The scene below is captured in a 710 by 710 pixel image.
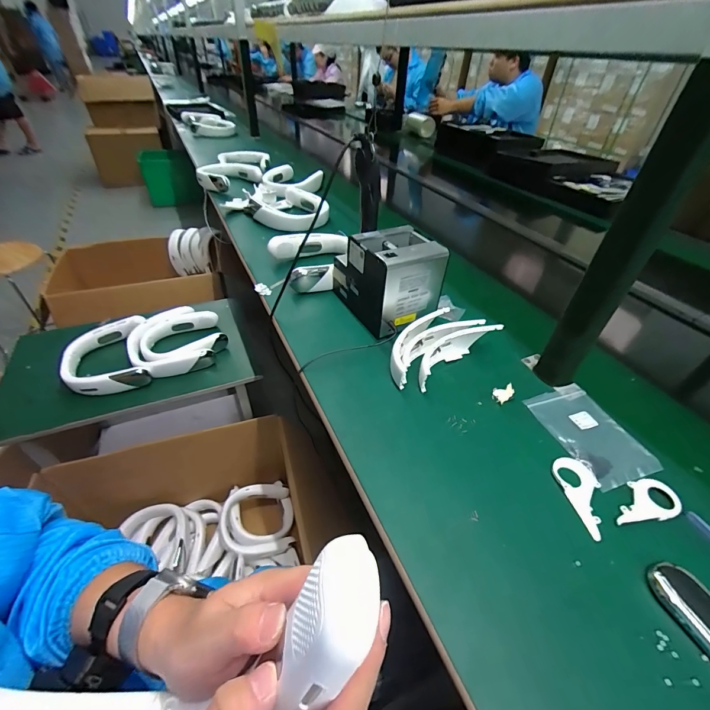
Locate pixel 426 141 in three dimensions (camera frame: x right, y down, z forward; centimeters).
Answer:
(42.6, -127.7, 207.5)

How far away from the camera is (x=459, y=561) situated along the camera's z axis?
373 mm

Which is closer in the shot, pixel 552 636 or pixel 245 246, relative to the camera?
pixel 552 636

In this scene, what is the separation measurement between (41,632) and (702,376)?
1536 mm

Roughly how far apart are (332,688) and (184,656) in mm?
109

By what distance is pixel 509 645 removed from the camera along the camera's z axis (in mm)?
317

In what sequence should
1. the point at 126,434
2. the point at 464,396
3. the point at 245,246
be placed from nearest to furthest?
the point at 464,396
the point at 245,246
the point at 126,434

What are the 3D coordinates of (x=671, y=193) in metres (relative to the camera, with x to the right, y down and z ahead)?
(0.337, -0.173, 0.371)

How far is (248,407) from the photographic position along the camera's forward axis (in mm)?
1012

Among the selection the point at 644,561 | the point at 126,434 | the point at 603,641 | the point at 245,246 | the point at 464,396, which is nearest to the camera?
the point at 603,641

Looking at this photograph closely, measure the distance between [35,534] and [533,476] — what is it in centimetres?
51.7

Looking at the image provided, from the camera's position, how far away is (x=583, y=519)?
1.282ft

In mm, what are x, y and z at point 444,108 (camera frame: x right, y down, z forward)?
(525, -1453, 2050)

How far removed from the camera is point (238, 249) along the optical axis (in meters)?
0.87

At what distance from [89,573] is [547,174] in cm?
170.7

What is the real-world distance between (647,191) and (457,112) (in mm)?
2036

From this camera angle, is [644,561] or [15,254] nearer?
[644,561]

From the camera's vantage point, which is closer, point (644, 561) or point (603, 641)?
point (603, 641)

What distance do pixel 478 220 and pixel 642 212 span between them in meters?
2.21

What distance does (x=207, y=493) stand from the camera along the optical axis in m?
1.07

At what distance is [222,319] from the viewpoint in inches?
41.60

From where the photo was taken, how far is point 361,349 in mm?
570

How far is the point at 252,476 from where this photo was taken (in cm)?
109.9
